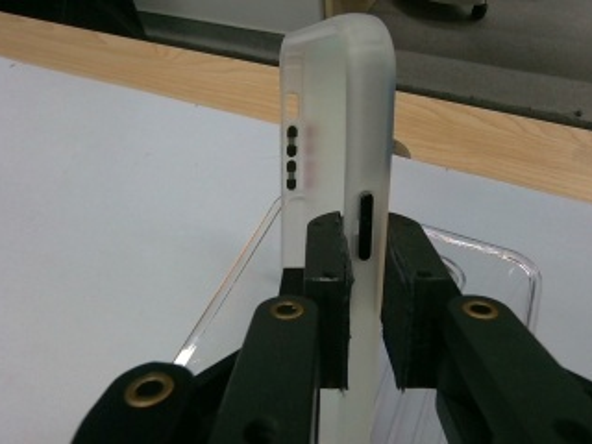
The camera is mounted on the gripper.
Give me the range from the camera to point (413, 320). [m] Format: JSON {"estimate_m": 0.075}
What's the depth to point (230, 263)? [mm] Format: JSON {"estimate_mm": 235}
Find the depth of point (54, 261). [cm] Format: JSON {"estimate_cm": 25.1}
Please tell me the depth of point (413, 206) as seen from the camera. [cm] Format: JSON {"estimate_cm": 24.5}
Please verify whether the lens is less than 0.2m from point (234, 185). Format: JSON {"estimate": false}
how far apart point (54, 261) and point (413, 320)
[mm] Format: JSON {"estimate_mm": 243}
